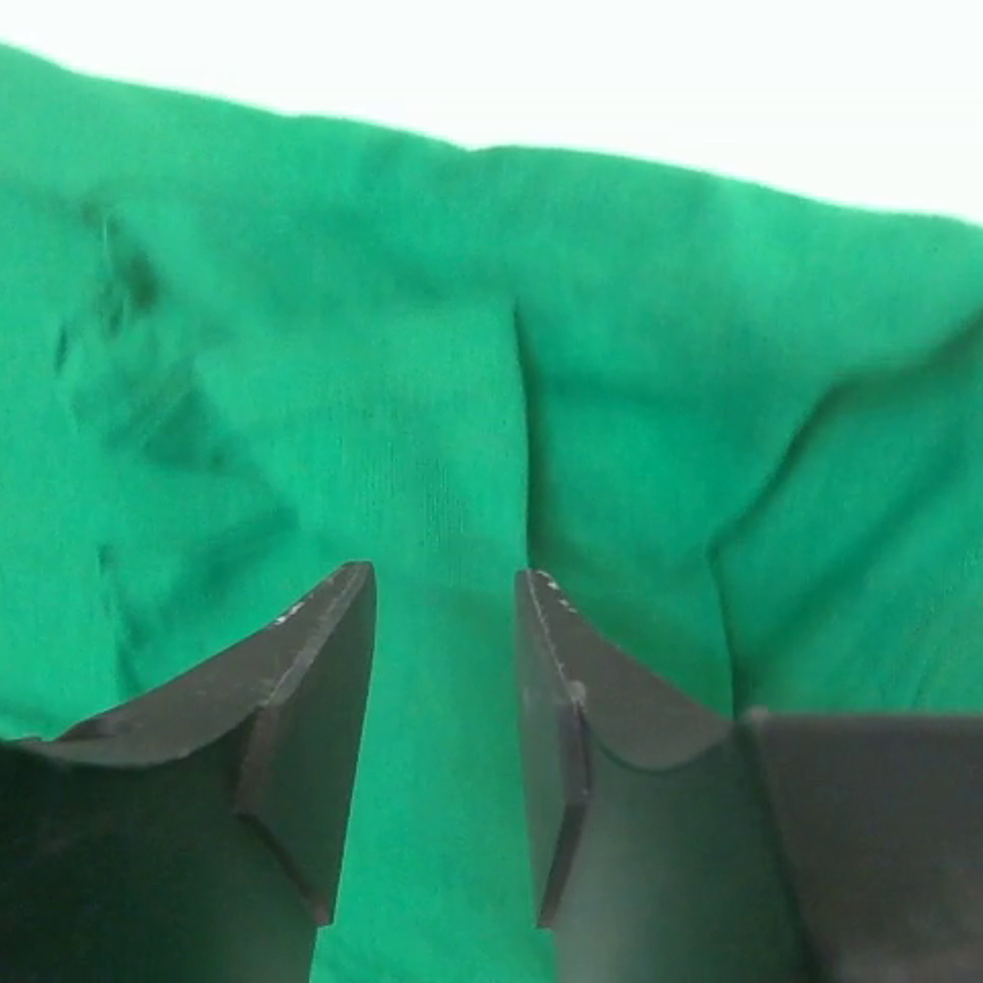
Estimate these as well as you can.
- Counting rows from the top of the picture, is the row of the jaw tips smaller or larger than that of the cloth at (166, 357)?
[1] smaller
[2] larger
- 2
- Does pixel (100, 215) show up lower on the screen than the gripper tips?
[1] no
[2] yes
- 1
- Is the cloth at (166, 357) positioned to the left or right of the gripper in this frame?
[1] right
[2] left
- 2
